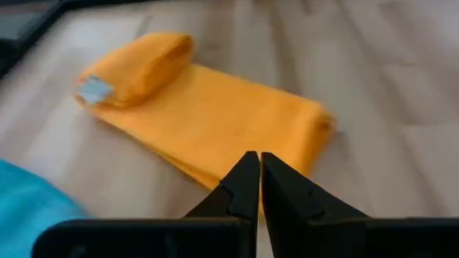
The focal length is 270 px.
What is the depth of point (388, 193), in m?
0.175
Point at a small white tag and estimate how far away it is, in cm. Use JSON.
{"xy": [95, 90], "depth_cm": 23.7}
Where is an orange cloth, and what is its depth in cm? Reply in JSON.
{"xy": [200, 114], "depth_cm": 23.1}
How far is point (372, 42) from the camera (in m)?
0.285
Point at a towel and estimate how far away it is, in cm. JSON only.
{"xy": [17, 205], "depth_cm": 18.9}
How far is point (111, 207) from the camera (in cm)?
19.3
